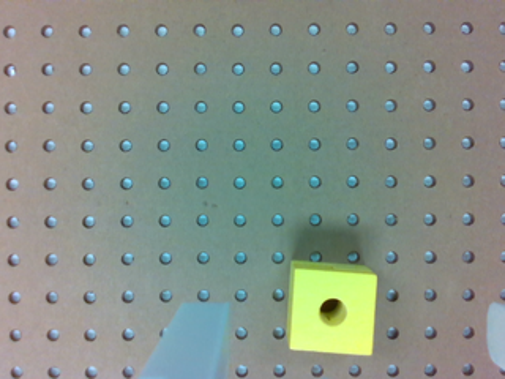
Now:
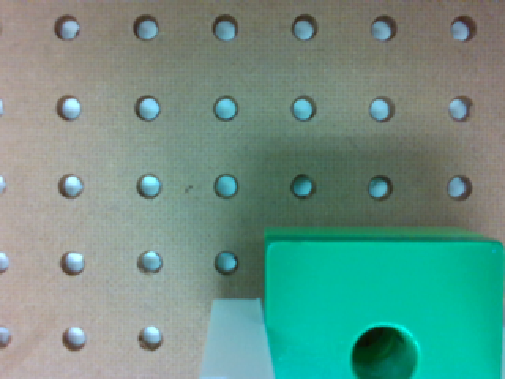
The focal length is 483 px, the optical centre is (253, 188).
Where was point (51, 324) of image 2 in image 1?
out of view
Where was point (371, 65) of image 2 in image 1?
[85, 352]
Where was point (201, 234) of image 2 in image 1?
out of view
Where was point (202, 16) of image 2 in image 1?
[3, 330]
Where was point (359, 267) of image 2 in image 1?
out of view
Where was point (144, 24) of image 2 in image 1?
out of view
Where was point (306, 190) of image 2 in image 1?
out of view
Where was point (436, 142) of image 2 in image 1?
out of view
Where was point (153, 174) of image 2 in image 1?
out of view
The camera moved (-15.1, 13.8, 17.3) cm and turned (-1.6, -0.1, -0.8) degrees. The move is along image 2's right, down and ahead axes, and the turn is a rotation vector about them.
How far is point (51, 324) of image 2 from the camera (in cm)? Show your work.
Same point in image 1: out of view, so can't triangulate
Depth ≈ 16.2 cm
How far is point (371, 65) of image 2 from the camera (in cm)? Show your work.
Same point in image 1: (85, 352)
Lens distortion: small
Without the rotation = (85, 352) rotated by (1.6, 0.1, 0.8) degrees = (85, 335)
Disparity in x = 85 − 371 = -286 px
Pixels from centre = 85 − 253 = -168 px
Depth = (focal length × move right − pixels from centre × move ahead) / disparity = (483 × (-15.1) − (-168) × 17.3) / (-286) = (-7293.3 − (-2906.4)) / (-286) = -4386.9 / (-286) = 15.3 cm
